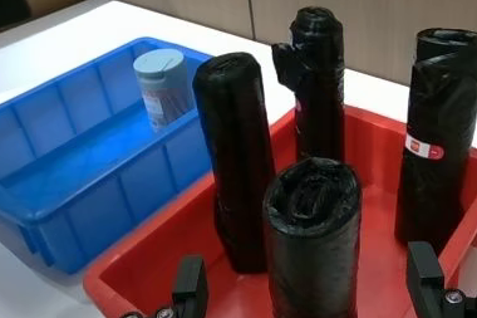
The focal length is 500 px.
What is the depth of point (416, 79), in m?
0.311
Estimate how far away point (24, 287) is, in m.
0.370
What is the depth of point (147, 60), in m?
0.480
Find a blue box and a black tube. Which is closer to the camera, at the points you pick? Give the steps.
Blue box: at (33, 170), depth ≈ 47.8 cm
Black tube: at (311, 246), depth ≈ 18.7 cm
Comparison: 18.7 < 47.8
Closer: black tube
